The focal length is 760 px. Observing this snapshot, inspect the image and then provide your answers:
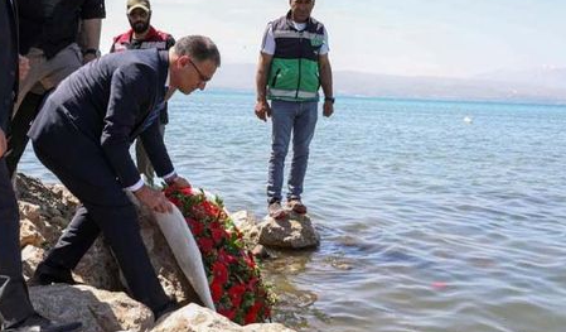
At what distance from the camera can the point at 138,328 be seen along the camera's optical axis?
151 inches

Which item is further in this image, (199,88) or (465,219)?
(465,219)

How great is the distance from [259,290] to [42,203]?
2416 mm

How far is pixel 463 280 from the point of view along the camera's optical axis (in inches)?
294

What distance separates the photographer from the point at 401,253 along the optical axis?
8590mm

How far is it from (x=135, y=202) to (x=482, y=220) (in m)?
7.21

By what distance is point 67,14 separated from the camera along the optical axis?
189 inches

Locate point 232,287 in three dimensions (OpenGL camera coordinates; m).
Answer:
(-0.34, -0.80, -5.05)

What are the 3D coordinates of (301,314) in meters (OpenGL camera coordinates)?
(0.15, -1.22, -6.24)

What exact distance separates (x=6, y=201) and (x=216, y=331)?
118 cm

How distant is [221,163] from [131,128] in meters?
13.2

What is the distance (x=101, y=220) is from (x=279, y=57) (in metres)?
4.52

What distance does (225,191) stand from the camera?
41.7 feet

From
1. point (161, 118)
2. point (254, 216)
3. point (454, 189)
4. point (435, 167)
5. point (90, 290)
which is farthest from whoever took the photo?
point (435, 167)

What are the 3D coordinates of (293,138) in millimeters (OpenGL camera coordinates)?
(114, 316, -8683)

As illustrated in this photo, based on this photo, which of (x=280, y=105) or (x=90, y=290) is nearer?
(x=90, y=290)

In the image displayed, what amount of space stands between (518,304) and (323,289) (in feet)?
5.65

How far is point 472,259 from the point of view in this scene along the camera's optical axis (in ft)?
27.6

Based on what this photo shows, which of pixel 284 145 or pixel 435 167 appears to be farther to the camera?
pixel 435 167

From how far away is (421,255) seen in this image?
8.49 m

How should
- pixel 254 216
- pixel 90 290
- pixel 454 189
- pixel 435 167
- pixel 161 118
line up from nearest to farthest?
pixel 90 290, pixel 161 118, pixel 254 216, pixel 454 189, pixel 435 167

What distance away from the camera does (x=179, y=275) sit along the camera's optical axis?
16.0 ft

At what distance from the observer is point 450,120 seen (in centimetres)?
6935
